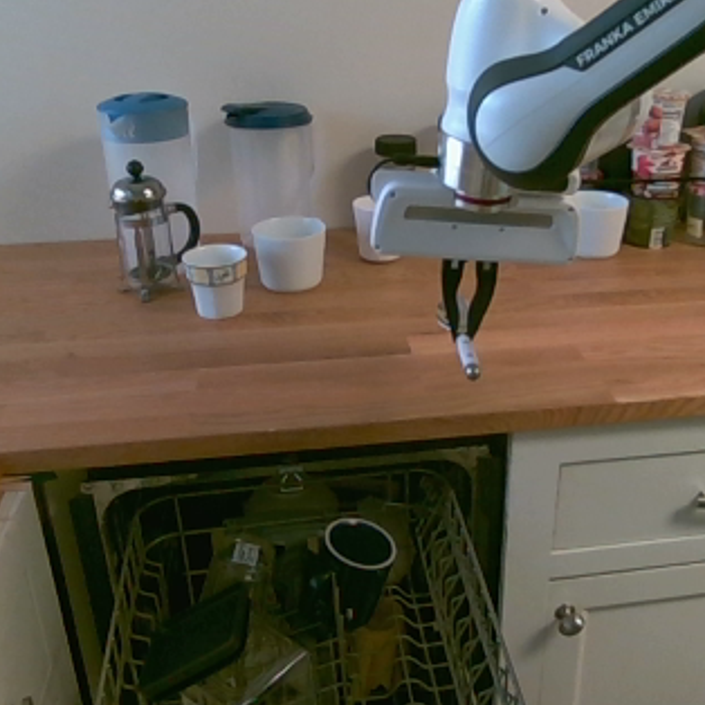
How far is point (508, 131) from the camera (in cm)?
65.4
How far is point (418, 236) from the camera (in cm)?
85.5
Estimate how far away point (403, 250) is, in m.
0.863
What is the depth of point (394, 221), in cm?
84.6
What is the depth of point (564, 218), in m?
0.842
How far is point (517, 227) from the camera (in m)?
0.850
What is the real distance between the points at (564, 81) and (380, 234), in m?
0.274
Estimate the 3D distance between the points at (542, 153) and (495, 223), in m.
0.198
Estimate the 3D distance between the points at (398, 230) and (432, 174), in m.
0.061
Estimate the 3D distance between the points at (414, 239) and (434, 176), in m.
0.062
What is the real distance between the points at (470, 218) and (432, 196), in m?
0.044
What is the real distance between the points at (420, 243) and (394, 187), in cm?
6.3
